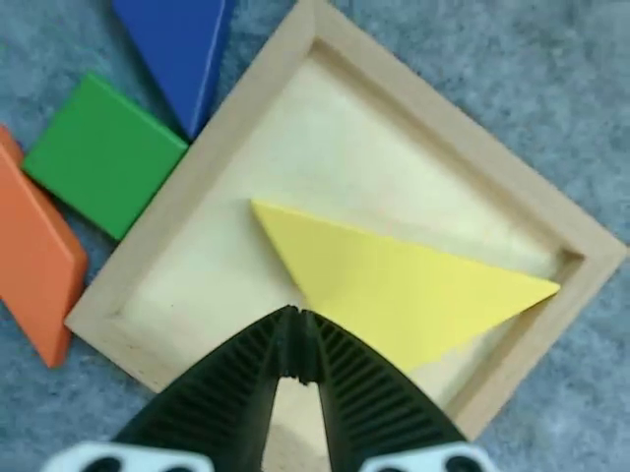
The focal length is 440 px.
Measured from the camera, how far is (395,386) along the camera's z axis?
0.09 metres

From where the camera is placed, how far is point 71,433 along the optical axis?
0.14m

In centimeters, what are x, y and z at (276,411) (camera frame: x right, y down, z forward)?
(-1.5, 5.4, 13.8)

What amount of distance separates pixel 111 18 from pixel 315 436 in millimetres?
141

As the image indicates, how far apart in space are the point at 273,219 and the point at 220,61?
4.9 cm

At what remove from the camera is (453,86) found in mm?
136

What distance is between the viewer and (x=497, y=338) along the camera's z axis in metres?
0.14

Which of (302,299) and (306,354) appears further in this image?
(302,299)

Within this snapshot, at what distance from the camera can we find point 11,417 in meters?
0.14

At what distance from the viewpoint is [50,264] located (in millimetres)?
126

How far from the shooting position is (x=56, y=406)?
140mm

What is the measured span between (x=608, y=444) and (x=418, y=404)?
101 mm

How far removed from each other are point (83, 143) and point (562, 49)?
0.14 metres

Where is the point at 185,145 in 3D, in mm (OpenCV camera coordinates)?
(-40, -26, 126)

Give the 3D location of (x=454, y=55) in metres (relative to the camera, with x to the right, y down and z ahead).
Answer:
(0.039, -0.055, 0.135)

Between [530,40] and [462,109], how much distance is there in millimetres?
29

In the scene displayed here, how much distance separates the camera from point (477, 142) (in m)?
0.13

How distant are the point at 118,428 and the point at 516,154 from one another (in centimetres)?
15.1

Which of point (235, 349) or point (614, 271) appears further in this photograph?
point (614, 271)

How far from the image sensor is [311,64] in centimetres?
13.2

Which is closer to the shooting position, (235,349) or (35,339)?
(235,349)
